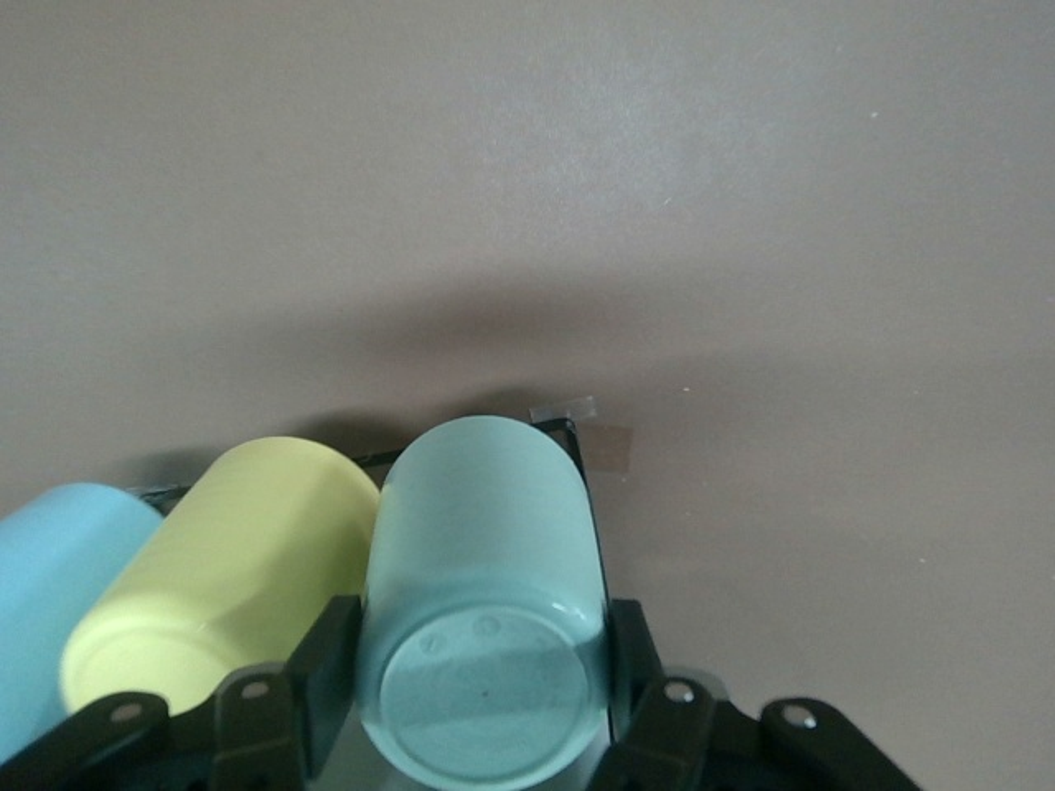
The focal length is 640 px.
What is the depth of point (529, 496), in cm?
16.7
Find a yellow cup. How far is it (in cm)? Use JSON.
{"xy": [233, 571], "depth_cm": 16.9}
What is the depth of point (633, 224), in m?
0.274
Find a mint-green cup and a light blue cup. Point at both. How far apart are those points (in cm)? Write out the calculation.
Mint-green cup: pixel (480, 600), depth: about 13.2 cm
Light blue cup: pixel (58, 571), depth: about 18.7 cm
Difference in the image plane: about 13.0 cm
Depth difference = 18.7 - 13.2 = 5.5 cm
Total distance = sqrt(difference in the image plane^2 + depth difference^2) = sqrt(13.0^2 + 5.5^2) = 14.1 cm
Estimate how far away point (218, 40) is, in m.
0.259
